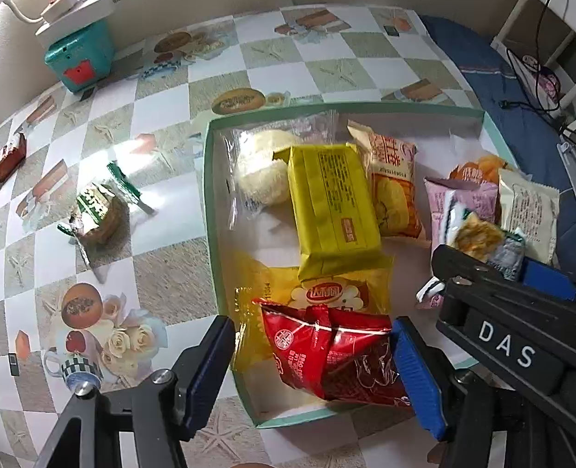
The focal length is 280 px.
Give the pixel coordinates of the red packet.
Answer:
(334, 354)

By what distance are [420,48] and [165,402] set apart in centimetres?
44.5

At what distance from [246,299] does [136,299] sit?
0.318 ft

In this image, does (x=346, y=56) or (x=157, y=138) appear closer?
(x=157, y=138)

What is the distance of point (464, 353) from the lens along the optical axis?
18.0 cm

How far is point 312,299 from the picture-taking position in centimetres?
15.1

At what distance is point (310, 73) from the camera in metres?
0.27

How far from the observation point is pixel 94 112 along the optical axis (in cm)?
25.9

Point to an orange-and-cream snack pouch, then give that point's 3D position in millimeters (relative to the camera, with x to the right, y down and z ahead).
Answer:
(392, 189), at (70, -31, 181)

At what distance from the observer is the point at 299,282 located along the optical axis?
15.4cm

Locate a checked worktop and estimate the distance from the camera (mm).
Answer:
[164,254], 206 mm

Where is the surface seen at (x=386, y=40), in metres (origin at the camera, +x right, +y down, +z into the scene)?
(0.127, -0.265, 0.302)

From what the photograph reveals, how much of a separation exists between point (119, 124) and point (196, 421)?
297 millimetres

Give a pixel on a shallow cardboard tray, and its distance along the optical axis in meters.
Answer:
[212,227], 0.188 meters

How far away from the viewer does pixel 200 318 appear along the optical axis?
0.19 m

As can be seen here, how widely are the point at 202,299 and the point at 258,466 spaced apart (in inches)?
5.25

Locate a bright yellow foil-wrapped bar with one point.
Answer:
(334, 203)

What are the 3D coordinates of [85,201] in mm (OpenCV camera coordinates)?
(-177, -30, 200)

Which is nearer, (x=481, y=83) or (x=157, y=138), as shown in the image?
(x=157, y=138)

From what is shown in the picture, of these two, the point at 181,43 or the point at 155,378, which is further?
the point at 181,43

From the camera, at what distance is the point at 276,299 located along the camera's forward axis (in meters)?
0.15

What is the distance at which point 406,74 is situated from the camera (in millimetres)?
279
